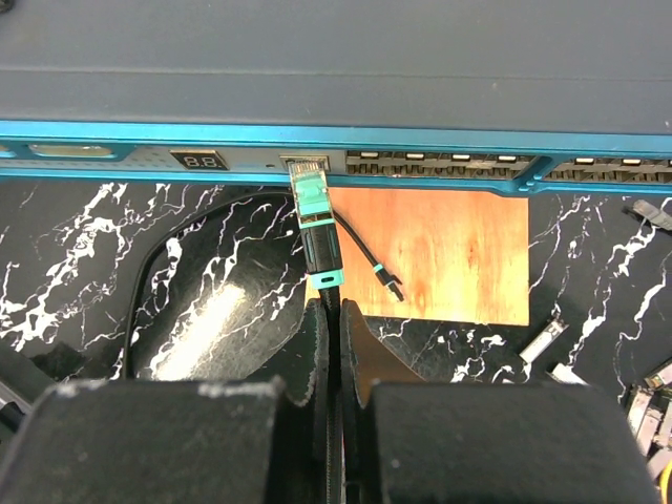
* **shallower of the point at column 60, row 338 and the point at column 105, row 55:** the point at column 105, row 55
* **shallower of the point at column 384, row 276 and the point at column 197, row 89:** the point at column 197, row 89
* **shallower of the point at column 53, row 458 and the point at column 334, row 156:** the point at column 53, row 458
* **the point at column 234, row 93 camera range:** 11.6 cm
